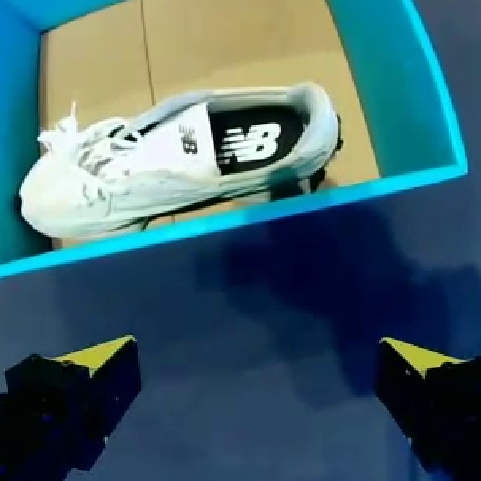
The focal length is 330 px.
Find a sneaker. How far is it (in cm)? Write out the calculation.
Position in the image: (175, 157)
Endpoints: (171, 99), (185, 209)
Span in the image = sqrt((185 - 171)^2 + (209 - 99)^2) = 111 px
Physical span: about 8.0 cm
Depth = focal length * physical span / span in the image = 330 * 8.0 / 111 = 23.8 cm
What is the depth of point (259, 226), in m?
0.320
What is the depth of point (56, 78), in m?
0.314
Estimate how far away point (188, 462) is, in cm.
31.7
